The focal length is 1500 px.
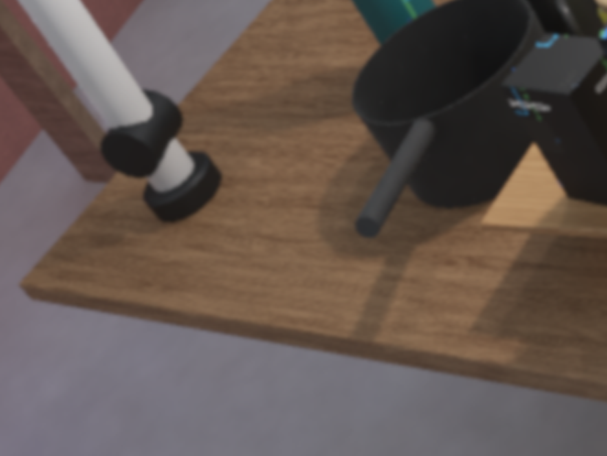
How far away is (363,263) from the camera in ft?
4.834

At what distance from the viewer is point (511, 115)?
138.8cm

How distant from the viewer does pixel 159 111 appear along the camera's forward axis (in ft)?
5.563

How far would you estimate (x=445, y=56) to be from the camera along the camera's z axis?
1558 mm

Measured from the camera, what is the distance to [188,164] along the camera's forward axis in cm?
172.8

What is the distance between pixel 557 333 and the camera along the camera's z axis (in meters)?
1.245

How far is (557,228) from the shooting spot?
121.3cm
